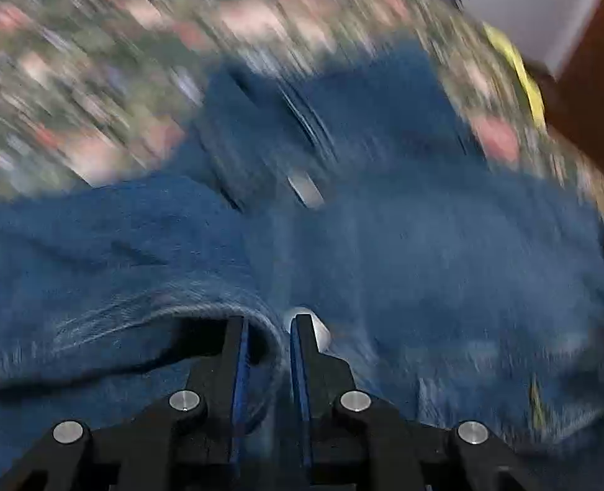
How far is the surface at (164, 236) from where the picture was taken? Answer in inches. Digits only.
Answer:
5.8
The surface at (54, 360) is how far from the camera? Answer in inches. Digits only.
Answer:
4.6
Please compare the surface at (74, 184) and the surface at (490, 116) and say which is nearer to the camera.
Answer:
surface at (74, 184)
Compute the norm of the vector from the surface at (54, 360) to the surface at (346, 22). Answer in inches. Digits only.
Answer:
12.7
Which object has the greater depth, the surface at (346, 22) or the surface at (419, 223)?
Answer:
surface at (346, 22)
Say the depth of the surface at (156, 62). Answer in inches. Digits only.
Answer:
10.4
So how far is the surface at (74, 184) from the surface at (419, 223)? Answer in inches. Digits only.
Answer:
9.5
